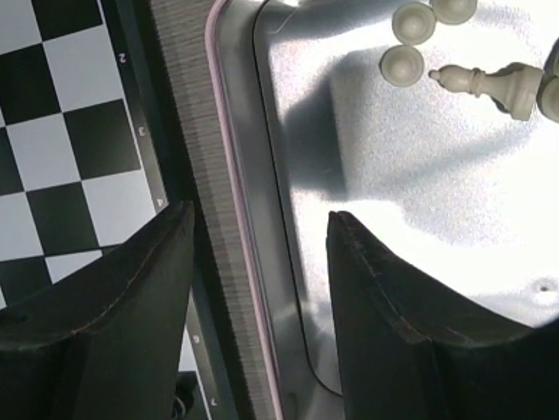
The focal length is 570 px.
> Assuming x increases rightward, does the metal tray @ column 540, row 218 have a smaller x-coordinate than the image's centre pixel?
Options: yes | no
no
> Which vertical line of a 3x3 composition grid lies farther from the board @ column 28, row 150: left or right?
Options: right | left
right
